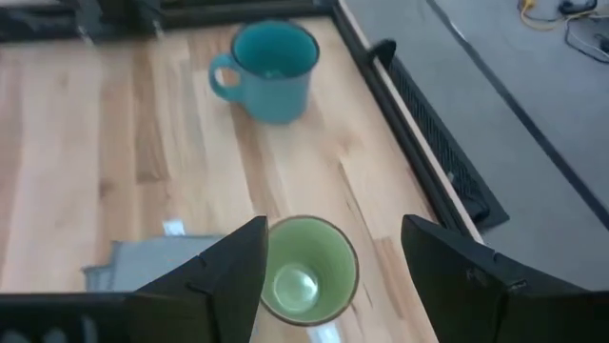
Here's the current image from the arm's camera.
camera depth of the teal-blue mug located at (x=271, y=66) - 0.44 m
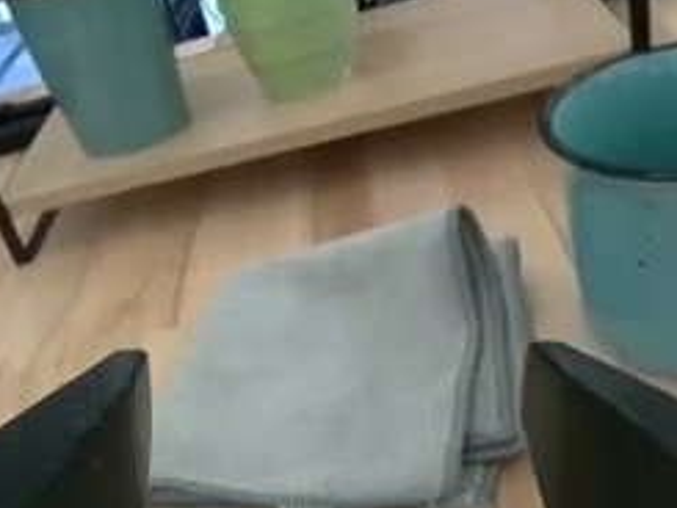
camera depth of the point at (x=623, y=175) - 0.31 m
